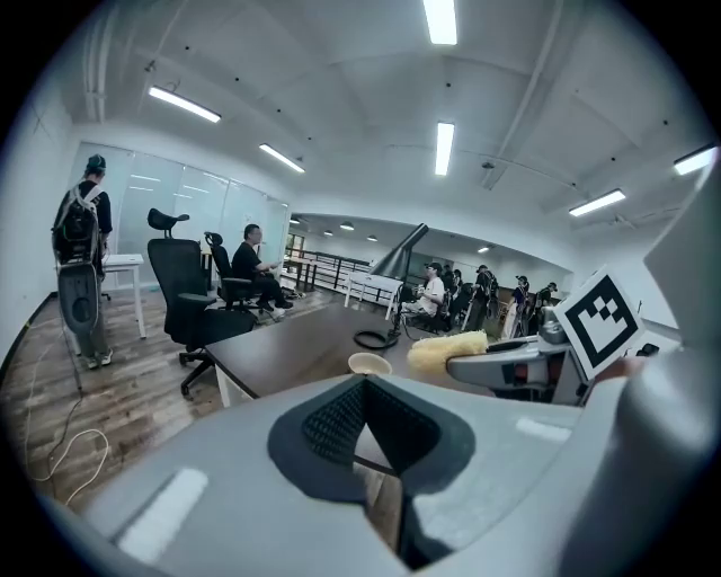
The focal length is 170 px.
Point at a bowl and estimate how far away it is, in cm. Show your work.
Position in the image: (368, 364)
Opposite edges: (348, 362), (389, 363)
Apparent span = √((389 − 348)² + (363 − 362)²) = 41 px
Real span ≈ 11.3 cm
Depth = focal length × real span / apparent span = 170 × 11.3 / 41 = 46.9 cm
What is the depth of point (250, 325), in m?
1.09
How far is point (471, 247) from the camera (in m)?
4.05
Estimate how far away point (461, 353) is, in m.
0.17
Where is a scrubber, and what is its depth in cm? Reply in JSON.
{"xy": [447, 352], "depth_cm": 18.0}
